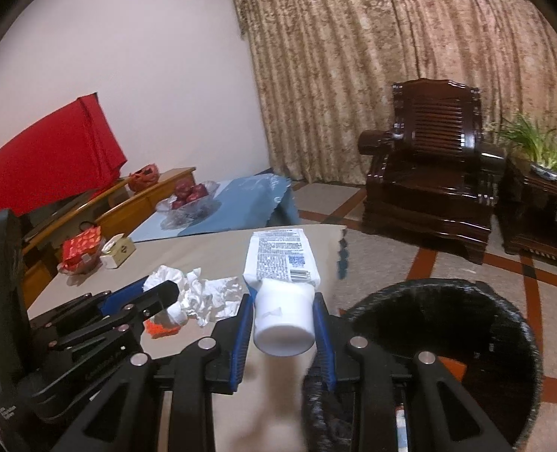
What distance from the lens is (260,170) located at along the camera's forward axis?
2.645m

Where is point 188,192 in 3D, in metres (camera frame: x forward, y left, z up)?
(0.797, 0.332, 0.126)

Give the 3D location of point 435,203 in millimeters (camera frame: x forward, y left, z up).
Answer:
(986, -811, 131)

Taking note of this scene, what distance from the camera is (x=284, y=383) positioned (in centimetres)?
24.7

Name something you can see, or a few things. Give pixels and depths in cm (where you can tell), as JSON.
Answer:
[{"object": "potted green plant", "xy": [540, 147]}, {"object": "dark carved wooden armchair", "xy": [431, 166], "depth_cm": 134.2}, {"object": "long patterned curtain", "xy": [401, 45]}, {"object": "tissue box", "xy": [118, 251], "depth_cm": 63.7}, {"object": "blue tablecloth", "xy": [244, 207], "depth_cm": 82.0}]

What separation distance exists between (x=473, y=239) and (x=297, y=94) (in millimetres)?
2029

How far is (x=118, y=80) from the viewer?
4.048ft

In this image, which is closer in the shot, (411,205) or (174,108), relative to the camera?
(411,205)

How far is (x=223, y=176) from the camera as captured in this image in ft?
7.452

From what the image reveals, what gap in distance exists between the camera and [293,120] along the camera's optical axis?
2286 millimetres

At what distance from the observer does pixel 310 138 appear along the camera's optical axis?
226.8 centimetres

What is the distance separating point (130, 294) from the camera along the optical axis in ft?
0.495

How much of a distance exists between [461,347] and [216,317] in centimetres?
39.0

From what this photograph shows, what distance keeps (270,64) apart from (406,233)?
2200mm

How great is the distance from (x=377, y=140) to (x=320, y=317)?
1243mm

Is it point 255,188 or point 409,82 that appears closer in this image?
point 255,188

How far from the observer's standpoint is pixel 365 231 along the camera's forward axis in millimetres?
1409

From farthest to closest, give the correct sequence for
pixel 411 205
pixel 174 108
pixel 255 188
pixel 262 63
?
pixel 262 63
pixel 174 108
pixel 411 205
pixel 255 188
